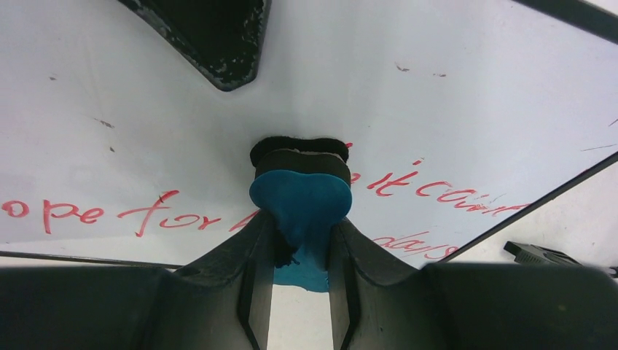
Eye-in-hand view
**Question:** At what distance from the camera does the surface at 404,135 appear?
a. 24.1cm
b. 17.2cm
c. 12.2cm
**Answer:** c

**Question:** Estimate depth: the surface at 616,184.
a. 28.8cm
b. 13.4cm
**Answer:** a

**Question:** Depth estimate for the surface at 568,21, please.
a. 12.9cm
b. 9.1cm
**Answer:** b

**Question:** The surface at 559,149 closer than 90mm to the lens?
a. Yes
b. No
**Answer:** b

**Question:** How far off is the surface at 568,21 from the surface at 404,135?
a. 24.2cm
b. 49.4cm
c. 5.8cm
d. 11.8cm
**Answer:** c

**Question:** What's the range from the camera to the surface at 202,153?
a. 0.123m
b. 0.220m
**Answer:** a

